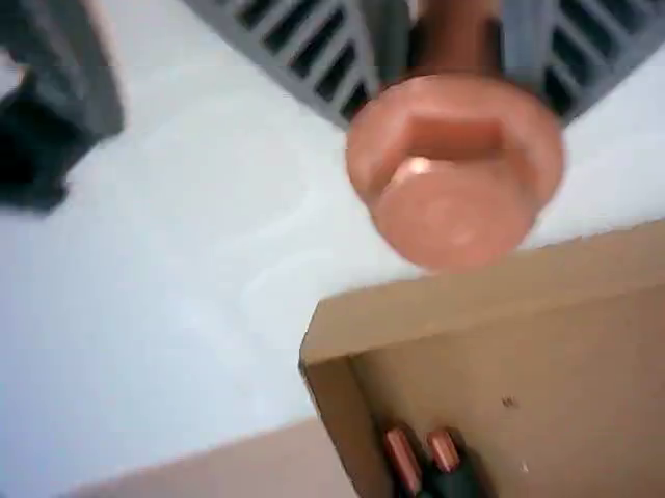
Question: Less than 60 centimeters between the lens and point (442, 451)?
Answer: yep

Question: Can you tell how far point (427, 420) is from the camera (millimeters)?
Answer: 300 millimeters

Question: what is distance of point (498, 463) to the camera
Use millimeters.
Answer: 298 millimeters

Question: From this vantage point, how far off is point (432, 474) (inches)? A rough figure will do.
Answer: 11 inches

